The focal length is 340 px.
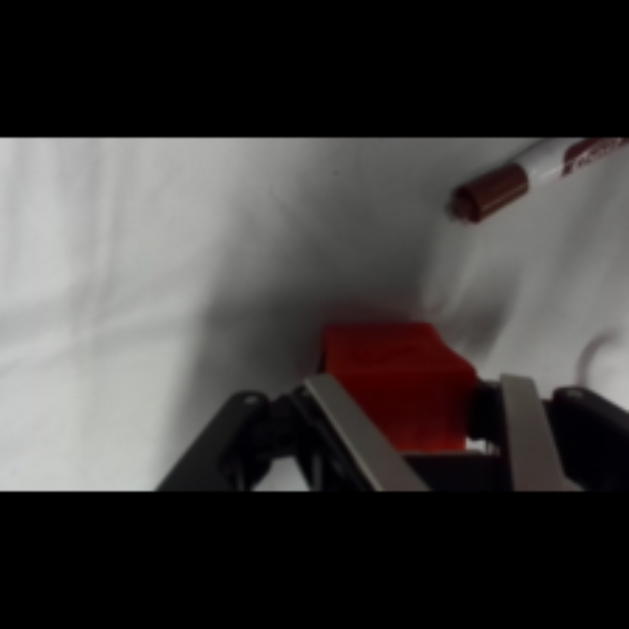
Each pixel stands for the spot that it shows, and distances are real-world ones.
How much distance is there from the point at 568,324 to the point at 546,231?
2.11 inches

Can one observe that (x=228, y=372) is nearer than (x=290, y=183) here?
No

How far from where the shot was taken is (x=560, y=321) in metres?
0.182

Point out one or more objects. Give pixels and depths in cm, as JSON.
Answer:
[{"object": "brown-capped marker", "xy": [526, 175], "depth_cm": 14.7}, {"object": "red cube", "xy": [397, 380], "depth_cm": 12.1}]

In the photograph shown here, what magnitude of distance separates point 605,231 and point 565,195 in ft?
0.099

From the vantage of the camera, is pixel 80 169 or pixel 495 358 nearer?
pixel 80 169

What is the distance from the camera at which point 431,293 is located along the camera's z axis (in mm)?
171

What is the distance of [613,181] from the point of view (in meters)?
0.162

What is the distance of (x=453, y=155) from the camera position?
153 millimetres

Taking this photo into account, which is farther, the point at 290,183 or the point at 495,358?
the point at 495,358

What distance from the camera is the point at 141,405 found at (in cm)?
17.5

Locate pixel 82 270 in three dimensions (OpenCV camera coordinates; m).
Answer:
(-0.105, -0.022, 0.154)

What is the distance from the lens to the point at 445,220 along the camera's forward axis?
161 millimetres

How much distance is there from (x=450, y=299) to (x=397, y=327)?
0.033 m

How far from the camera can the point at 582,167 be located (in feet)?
0.490

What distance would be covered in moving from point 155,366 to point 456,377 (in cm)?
13.9

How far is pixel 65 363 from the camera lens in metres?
0.165

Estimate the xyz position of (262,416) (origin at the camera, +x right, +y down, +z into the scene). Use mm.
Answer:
(-17, 31, 106)
